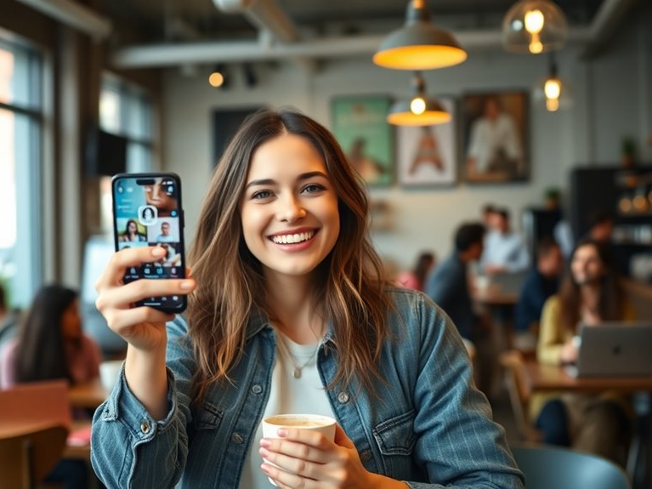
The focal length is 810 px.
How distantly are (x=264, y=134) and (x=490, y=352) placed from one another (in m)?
5.83

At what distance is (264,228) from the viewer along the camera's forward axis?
4.89 ft

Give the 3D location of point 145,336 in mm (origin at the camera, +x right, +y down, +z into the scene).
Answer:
(-277, 141, 1243)

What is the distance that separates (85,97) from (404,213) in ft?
14.5

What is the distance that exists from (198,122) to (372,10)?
9.04 ft

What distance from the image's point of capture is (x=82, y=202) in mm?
7675

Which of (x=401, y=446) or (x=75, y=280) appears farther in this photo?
(x=75, y=280)

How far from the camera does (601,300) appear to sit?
4276 millimetres

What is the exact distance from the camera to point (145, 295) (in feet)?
3.89

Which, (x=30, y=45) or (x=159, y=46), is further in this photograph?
(x=159, y=46)

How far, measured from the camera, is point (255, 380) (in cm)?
151

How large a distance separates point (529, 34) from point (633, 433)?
2.17 metres

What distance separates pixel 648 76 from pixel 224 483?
9.90m

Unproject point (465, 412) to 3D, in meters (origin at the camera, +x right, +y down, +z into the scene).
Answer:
(0.25, 0.30, 1.45)

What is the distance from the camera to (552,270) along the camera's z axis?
5954 mm

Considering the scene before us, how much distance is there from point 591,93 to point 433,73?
77.0 inches

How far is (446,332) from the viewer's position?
1.54 m

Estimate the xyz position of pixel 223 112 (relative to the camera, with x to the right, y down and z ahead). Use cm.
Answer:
(-136, -176, 1084)

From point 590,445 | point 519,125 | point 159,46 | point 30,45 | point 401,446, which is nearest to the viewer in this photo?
point 401,446

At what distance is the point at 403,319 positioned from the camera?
5.04 ft

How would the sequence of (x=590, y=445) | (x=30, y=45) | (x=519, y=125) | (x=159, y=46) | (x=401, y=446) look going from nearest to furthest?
(x=401, y=446) < (x=590, y=445) < (x=30, y=45) < (x=159, y=46) < (x=519, y=125)

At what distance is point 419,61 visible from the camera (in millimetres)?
3437

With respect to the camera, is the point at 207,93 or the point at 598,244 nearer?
the point at 598,244
